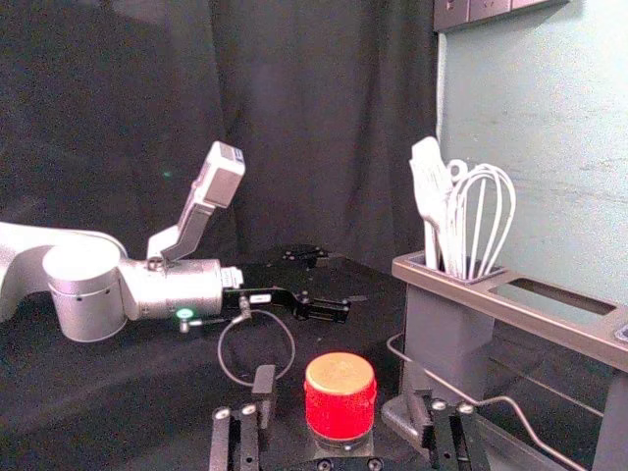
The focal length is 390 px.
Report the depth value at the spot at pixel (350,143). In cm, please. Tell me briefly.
Close to 85.6 cm.
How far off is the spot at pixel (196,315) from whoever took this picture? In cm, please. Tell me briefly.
About 37.4 cm.
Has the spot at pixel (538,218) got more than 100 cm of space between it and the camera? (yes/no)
no
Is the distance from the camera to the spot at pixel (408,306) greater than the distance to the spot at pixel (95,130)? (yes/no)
no
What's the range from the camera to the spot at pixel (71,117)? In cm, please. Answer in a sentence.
I'd say 64.3 cm.
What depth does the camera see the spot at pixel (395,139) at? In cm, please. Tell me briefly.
Close to 87.7 cm.
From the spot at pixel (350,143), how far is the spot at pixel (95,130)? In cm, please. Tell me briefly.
Close to 49.9 cm.
